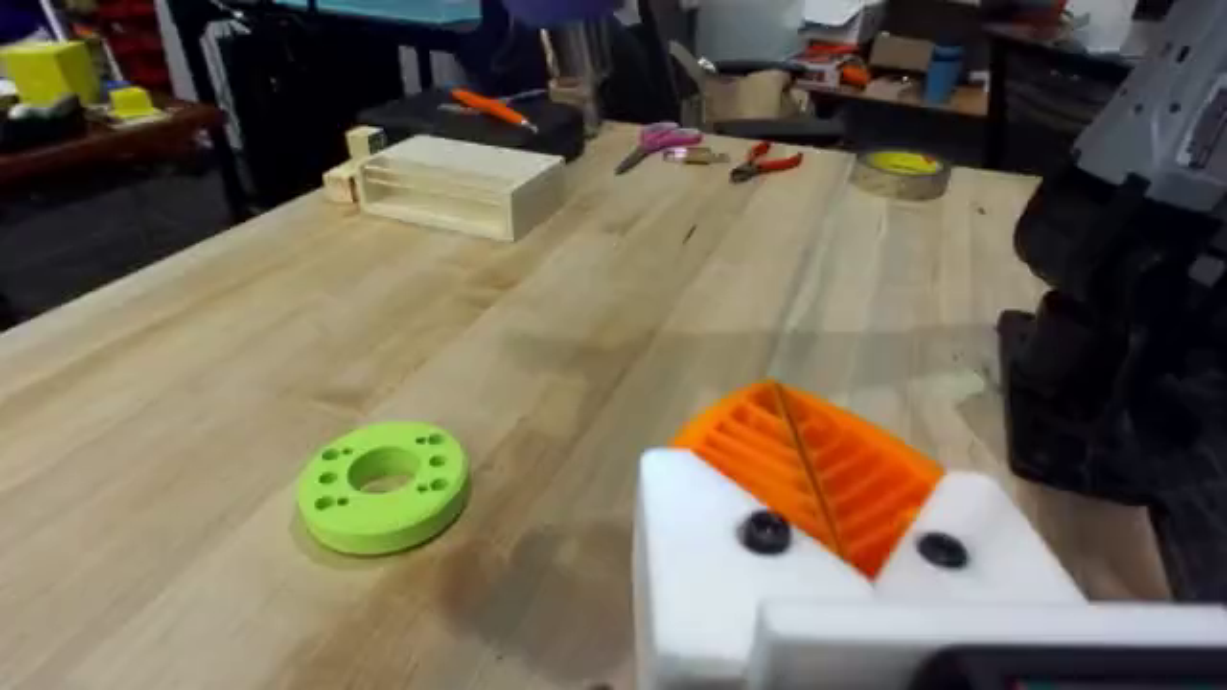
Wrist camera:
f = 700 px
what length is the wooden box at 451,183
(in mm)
210 millimeters
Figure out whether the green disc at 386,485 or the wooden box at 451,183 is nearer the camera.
the green disc
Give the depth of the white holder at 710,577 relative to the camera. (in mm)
104 millimeters
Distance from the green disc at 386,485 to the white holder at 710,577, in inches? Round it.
13 inches
